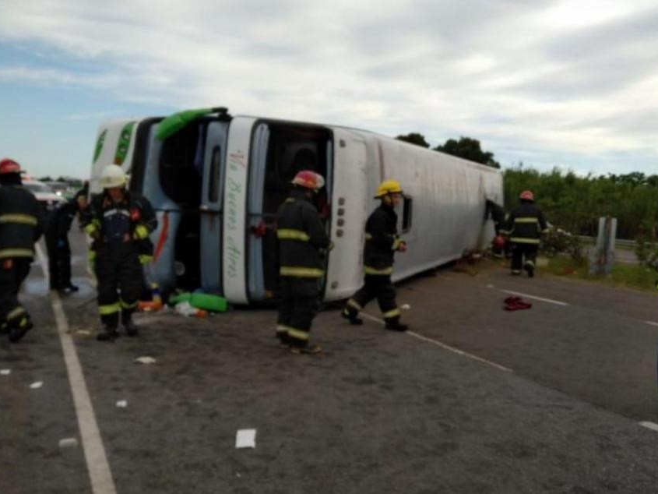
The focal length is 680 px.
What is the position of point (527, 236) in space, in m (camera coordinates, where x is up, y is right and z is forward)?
(0.22, 4.17, 14.22)

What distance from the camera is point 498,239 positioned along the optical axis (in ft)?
58.8

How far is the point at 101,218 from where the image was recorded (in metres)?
7.20

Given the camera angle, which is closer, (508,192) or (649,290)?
(649,290)

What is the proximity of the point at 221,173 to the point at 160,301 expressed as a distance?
1.88 metres

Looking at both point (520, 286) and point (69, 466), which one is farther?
point (520, 286)

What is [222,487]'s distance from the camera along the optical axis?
3748 millimetres

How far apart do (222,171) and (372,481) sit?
5.73m

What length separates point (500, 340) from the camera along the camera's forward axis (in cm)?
800

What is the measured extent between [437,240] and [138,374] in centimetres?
844

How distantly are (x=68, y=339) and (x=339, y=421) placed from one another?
361 cm

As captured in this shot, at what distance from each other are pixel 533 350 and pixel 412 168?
467 cm

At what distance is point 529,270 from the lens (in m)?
14.6

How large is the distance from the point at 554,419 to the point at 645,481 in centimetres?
109

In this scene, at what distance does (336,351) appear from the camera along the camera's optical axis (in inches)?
276

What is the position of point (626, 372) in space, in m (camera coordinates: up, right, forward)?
(-1.24, 2.96, 6.73)

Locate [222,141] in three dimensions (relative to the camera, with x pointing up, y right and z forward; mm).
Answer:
(1401, -1415, 9030)

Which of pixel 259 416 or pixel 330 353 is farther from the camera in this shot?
pixel 330 353

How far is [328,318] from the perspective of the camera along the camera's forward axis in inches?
351

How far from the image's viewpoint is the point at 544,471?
409 centimetres

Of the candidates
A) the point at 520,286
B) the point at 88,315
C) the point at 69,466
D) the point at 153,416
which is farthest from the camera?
the point at 520,286

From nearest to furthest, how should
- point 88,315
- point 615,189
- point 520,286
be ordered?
point 88,315
point 520,286
point 615,189

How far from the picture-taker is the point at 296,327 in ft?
22.4
